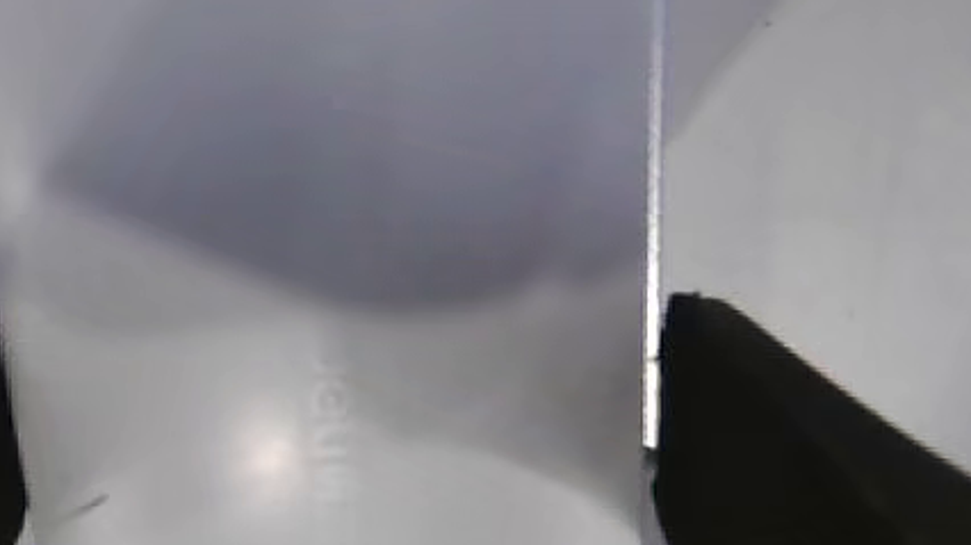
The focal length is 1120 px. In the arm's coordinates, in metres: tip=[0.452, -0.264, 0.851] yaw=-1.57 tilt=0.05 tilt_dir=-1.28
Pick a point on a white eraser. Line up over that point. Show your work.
White eraser: pixel (304, 156)
Spot straight below the gripper: (341, 371)
Error right in the image ≈ -0.004 m
Error up in the image ≈ 0.029 m
Image right, in the arm's axes = (cos(yaw), sin(yaw)) = (cos(-1.57), sin(-1.57)) = (0.001, -1.000)
Image up, in the arm's axes = (-sin(yaw), cos(yaw)) = (1.000, 0.001)
Move = error right × image right + error up × image up = -0.004 × (0.001, -1.000) + 0.029 × (1.000, 0.001) = (0.029, 0.004) m
Target = tip + move = (0.452, -0.264) + (0.029, 0.004) = (0.481, -0.260) m
Distance to move = √(0.029² + 0.004²) = 0.029 m
Lined up before moving (within 0.02 m)? 0.029 ≥ 0.02, so no
